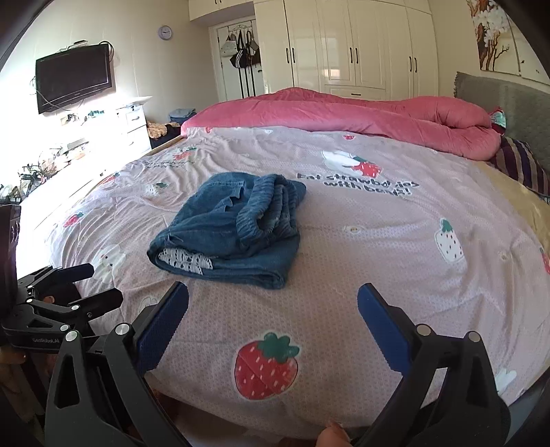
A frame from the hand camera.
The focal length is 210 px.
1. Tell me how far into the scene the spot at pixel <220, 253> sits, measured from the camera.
From where the picture was taken, the spot at pixel <220, 253> is about 0.22 m away.
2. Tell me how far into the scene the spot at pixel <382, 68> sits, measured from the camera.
From where the picture was taken, the spot at pixel <382, 68> is about 1.80 m away.
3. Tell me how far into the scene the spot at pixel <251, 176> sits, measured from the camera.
From where the picture was taken, the spot at pixel <251, 176> is about 0.32 m away.
